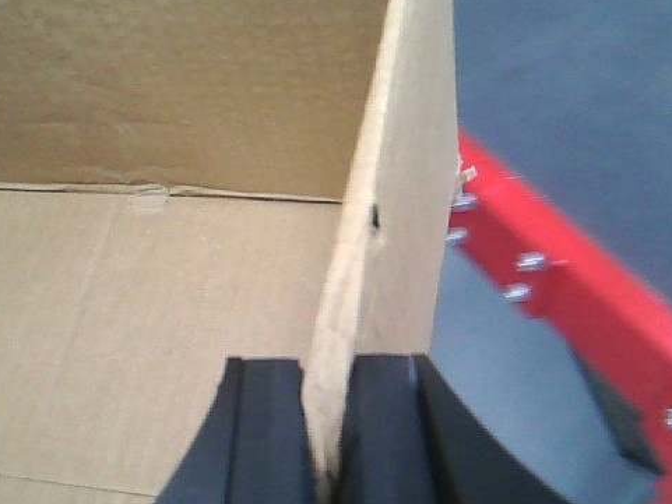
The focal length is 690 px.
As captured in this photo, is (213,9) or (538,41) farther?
(538,41)

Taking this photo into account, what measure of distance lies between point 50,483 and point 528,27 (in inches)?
25.15

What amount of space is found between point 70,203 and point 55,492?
0.496ft

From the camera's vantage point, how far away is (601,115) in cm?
64.7

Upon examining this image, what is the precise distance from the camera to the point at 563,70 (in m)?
0.687

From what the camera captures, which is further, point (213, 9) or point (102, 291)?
point (102, 291)

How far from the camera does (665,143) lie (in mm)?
617

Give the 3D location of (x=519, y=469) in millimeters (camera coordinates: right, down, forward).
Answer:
(21, 25, 81)

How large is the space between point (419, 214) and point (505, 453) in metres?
0.107

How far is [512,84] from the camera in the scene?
68.2 centimetres

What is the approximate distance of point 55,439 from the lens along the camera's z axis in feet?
1.023

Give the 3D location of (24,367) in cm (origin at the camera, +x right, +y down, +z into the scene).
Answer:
(-14.9, 5.5, 33.1)

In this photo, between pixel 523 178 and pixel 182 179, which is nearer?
pixel 182 179

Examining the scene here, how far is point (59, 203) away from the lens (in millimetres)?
377

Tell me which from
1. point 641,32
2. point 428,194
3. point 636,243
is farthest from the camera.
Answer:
point 641,32

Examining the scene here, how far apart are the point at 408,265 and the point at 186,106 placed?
17.9cm

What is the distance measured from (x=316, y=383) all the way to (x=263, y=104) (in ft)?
0.727

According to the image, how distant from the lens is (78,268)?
35.7 centimetres

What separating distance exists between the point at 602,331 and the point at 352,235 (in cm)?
47.0

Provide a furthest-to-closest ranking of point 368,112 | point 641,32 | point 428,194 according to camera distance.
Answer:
point 641,32, point 428,194, point 368,112

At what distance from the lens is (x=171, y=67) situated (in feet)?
0.953

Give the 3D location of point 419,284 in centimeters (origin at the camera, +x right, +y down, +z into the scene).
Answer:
(2.5, 1.0, 20.8)

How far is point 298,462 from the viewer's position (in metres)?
0.084
